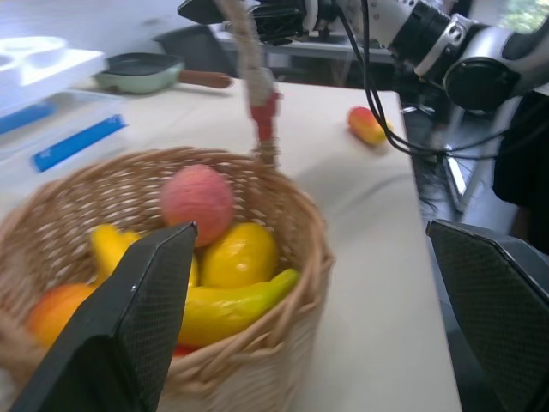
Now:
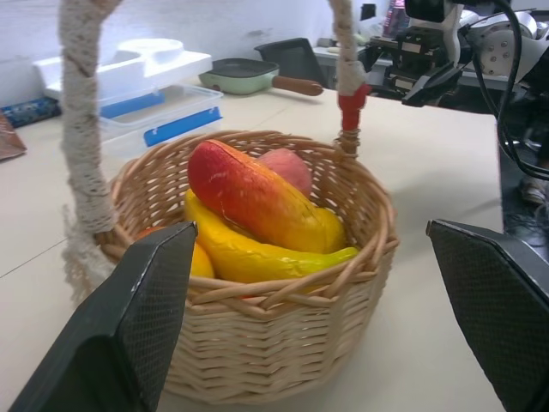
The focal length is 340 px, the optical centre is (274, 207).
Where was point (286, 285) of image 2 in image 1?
[224, 347]
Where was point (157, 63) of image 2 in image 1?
[36, 68]
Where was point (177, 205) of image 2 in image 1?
[85, 245]
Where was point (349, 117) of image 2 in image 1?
[263, 126]
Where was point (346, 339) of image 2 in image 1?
[297, 369]
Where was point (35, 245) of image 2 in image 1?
out of view
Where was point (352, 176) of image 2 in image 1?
[276, 187]
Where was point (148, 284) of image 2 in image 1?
on the gripper
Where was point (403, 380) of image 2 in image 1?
[357, 390]
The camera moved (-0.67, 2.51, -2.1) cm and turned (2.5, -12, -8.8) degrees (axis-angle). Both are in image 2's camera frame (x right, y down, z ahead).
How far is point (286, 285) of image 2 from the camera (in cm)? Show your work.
Match in image 1: (224, 347)
Lens distortion: small
With the camera's turn undone = (224, 347) rotated by (-2.5, 12, 8.8) degrees = (273, 358)
Disparity in y = 358 - 285 = 73 px
Pixels from centre = 358 - 207 = 151 px
Depth = (focal length * move down - pixels from centre * move ahead) / disparity = (340 * 2.51 - 151 * (-2.1)) / 73 = (853.4 - (-317.1)) / 73 = 1170.5 / 73 = 16.0 cm
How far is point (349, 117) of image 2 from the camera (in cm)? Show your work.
Match in image 1: (263, 126)
Lens distortion: small
With the camera's turn undone = (263, 126) rotated by (-2.5, 12, 8.8) degrees = (346, 145)
Disparity in y = 145 - 117 = 28 px
Pixels from centre = 145 - 207 = -62 px
Depth = (focal length * move down - pixels from centre * move ahead) / disparity = (340 * 2.51 - (-62) * (-2.1)) / 28 = (853.4 - 130.2) / 28 = 723.2 / 28 = 25.8 cm
